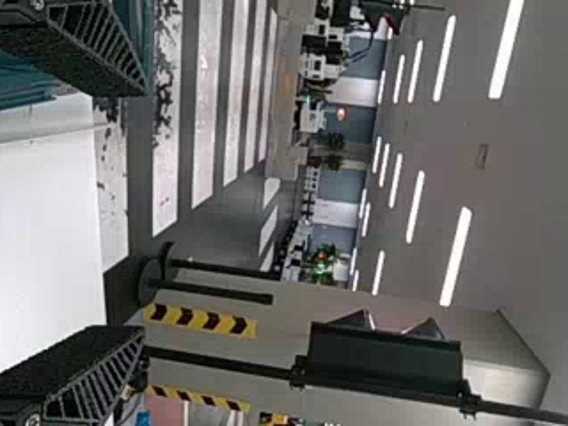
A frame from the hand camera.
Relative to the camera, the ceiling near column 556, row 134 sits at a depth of 104.0 inches.
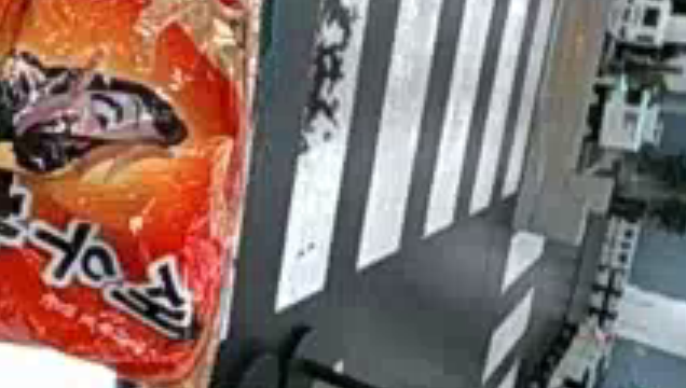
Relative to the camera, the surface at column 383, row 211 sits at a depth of 138.2 inches.
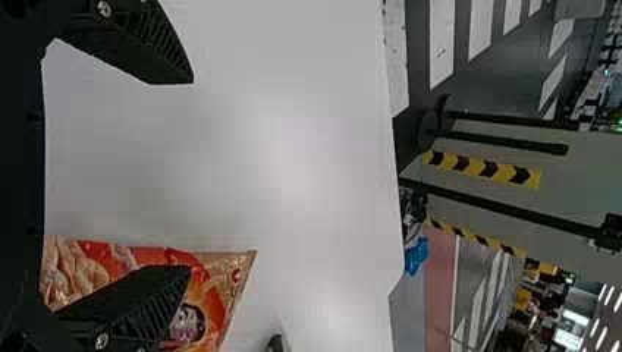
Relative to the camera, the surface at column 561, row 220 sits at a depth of 51.5 inches.
